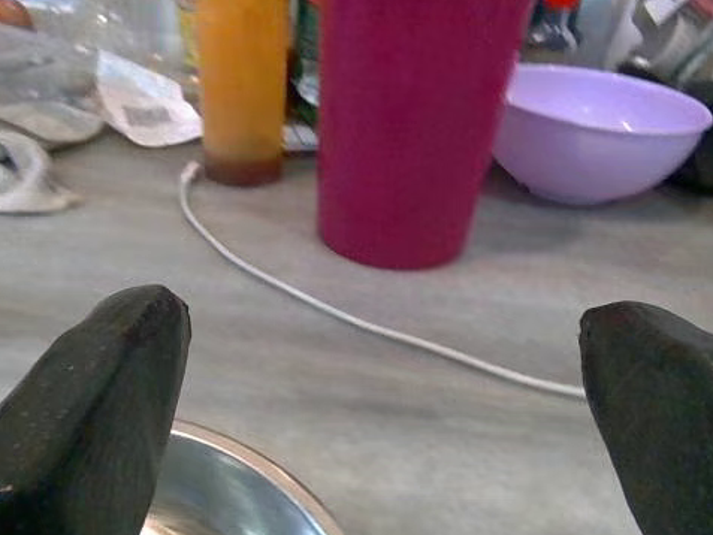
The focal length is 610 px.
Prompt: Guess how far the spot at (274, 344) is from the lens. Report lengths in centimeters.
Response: Maybe 25.2 cm.

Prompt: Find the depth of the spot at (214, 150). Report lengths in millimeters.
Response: 371 mm, roughly.

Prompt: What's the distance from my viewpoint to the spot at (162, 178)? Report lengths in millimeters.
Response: Estimated at 380 mm.

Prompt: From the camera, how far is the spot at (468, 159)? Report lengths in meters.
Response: The spot at (468, 159) sits about 0.291 m away.

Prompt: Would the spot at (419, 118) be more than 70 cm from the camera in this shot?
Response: No.

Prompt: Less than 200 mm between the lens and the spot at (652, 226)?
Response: No.

